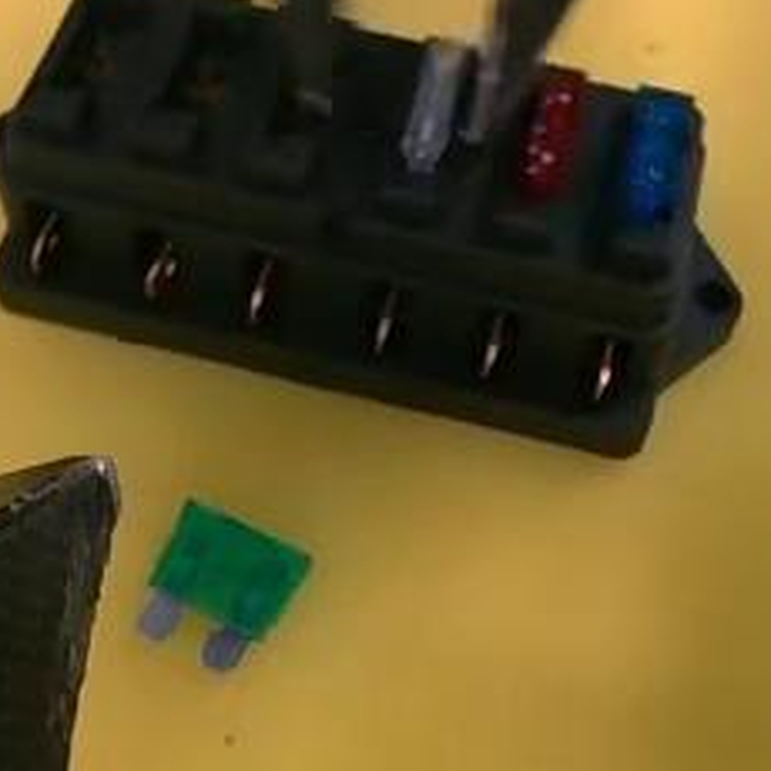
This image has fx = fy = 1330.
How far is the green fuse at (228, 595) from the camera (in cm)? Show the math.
Real size ≈ 1.7 cm
Edges: (159, 563), (277, 618)
Size in the image = √((277 - 159)² + (618 - 563)²) = 130 px
Depth = focal length · real size / size in the image = 1330 · 1.7 / 130 = 17.4 cm
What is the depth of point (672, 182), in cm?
16.7
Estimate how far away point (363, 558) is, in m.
0.17
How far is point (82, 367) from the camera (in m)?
0.19
